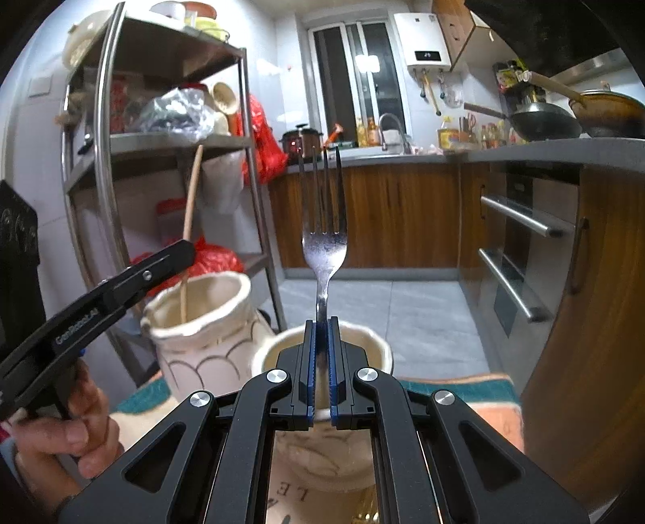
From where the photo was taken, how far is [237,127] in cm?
105.1

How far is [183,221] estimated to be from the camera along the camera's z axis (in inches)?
30.42

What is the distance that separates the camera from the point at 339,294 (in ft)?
5.005

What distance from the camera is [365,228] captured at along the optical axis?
1505 millimetres

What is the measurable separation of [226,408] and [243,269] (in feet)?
2.371

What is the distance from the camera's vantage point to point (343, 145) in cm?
191.5

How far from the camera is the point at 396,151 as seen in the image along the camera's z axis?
1.656 meters

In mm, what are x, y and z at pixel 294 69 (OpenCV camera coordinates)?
(-238, -1618, 1562)

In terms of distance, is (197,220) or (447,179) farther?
(447,179)

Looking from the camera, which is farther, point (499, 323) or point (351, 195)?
point (351, 195)

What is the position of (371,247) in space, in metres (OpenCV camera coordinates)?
(0.304, -0.122, 1.539)

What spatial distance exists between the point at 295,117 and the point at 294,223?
0.918 metres

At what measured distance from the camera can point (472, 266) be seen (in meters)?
1.089

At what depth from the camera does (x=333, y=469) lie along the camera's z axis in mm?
111

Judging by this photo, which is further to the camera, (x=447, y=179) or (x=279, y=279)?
(x=279, y=279)

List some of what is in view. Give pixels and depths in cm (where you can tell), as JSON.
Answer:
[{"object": "silver metal fork", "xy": [324, 241]}, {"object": "shorter cream ceramic jar", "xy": [374, 350], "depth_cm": 14.1}]

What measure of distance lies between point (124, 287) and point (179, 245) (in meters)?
0.054

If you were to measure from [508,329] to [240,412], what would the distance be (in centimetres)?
84.7
